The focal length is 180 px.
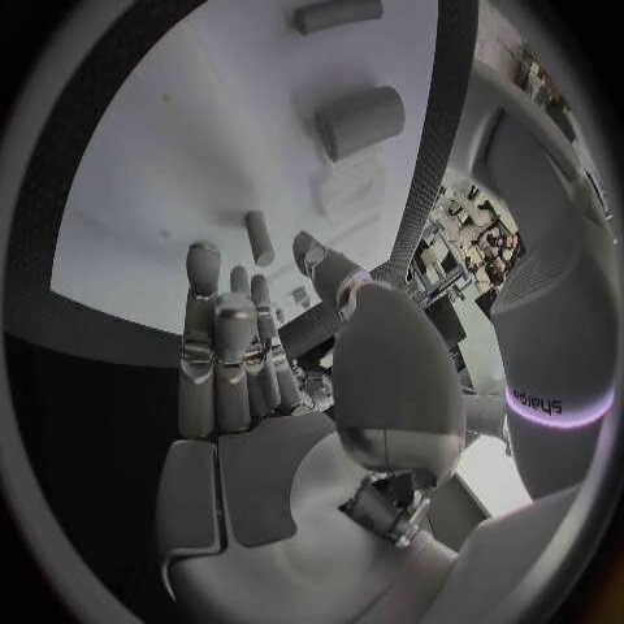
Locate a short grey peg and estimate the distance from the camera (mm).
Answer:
(260, 238), 122 mm

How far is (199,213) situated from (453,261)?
1.60 meters

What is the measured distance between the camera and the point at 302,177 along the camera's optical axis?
0.447 feet

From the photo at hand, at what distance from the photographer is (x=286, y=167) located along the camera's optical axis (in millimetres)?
123

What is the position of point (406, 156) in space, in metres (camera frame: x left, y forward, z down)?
(-0.113, 0.151, -0.142)

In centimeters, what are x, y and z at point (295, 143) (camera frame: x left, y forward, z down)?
(0.9, 11.0, -10.3)

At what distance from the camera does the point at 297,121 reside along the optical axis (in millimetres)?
97

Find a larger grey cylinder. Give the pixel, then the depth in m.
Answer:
[360, 121], 0.085 m

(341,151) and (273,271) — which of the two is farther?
(273,271)

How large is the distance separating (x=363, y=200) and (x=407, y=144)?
0.246 ft

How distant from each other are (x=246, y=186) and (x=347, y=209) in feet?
0.39

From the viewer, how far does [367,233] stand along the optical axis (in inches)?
9.44

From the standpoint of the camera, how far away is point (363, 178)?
156 millimetres

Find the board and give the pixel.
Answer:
[156, 143]

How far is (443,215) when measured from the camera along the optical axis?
174.2 centimetres

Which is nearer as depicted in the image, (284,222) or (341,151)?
(341,151)

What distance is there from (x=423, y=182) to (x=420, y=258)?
1.20m

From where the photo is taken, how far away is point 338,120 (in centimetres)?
8.5

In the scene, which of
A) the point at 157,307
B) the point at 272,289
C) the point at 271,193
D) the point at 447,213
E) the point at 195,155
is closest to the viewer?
the point at 195,155

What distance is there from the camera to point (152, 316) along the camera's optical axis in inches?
6.38
